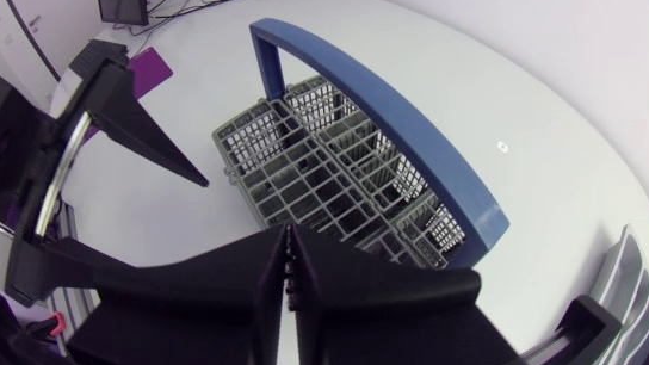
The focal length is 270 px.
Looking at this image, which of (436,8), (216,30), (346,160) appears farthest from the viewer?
(216,30)

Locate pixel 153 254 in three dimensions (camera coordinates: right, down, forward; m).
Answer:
(-0.222, 0.102, 0.299)

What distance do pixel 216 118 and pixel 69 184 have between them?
35.8 centimetres

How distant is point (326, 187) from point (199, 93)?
0.384 metres

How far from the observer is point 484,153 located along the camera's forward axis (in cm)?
34.6

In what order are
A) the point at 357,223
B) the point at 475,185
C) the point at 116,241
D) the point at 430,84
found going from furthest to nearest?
the point at 430,84 > the point at 116,241 > the point at 357,223 > the point at 475,185

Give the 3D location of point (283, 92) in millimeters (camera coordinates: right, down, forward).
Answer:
(-38, -86, 247)

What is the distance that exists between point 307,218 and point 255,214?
38 mm

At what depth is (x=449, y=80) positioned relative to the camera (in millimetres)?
424

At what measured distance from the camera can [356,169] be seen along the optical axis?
0.204 meters

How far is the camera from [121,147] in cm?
40.3

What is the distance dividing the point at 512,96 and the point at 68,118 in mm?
592

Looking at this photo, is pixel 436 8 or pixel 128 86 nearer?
pixel 128 86

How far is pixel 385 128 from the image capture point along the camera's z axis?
105 millimetres

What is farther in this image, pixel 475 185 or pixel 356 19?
pixel 356 19

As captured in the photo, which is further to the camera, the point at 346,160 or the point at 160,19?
the point at 160,19

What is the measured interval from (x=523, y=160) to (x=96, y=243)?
67.1 centimetres

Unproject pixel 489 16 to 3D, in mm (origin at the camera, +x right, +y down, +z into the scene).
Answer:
(379, -347, 430)

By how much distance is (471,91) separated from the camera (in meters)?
0.409

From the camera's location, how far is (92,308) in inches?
9.73

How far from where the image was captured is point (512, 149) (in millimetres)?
344

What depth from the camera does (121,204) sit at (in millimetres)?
341

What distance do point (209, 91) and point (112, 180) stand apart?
0.247 m
